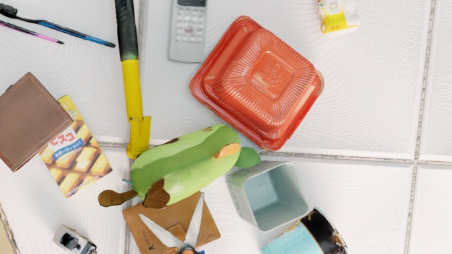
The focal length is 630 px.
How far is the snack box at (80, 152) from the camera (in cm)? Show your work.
Endpoints: (58, 99), (104, 176)
Actual size ≈ 14.0 cm
Size in the image = √((104 - 58)² + (176 - 99)²) = 90 px
Distance = focal length · actual size / size in the image = 630 · 14.0 / 90 = 98.0 cm
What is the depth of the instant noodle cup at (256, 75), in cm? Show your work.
Endpoints: (212, 50), (303, 118)
Actual size ≈ 17.9 cm
Size in the image = √((303 - 212)² + (118 - 50)²) = 114 px
Distance = focal length · actual size / size in the image = 630 · 17.9 / 114 = 98.9 cm
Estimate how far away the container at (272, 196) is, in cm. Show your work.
Endpoints: (235, 207), (300, 183)
Actual size ≈ 11.1 cm
Size in the image = √((300 - 235)² + (207 - 183)²) = 69 px
Distance = focal length · actual size / size in the image = 630 · 11.1 / 69 = 101.3 cm
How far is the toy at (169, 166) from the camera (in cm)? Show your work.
Endpoints: (100, 205), (241, 138)
Actual size ≈ 22.8 cm
Size in the image = √((241 - 100)² + (205 - 138)²) = 156 px
Distance = focal length · actual size / size in the image = 630 · 22.8 / 156 = 92.1 cm
